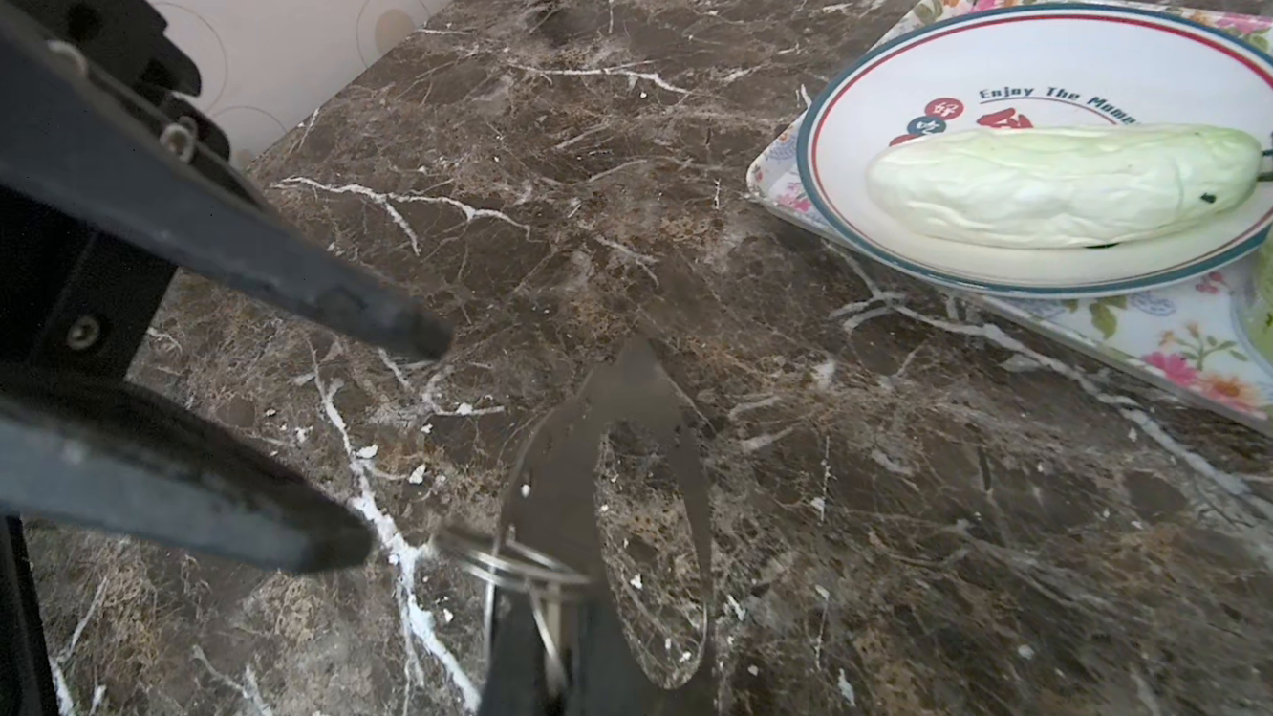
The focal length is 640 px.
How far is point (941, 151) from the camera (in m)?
0.280
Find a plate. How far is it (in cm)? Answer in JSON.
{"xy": [1068, 63], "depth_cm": 33.8}
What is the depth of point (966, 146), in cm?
27.5
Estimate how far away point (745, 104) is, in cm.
43.4
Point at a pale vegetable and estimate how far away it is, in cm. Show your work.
Position in the image: (1068, 187)
Edge pixels: (1063, 128), (1066, 246)
Size in the image = √((1066 − 1063)² + (246 − 128)²) = 118 px
Real size ≈ 4.6 cm
Depth = focal length × real size ÷ size in the image = 640 × 4.6 ÷ 118 = 24.9 cm
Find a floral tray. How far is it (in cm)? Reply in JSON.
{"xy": [1164, 335], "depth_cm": 24.8}
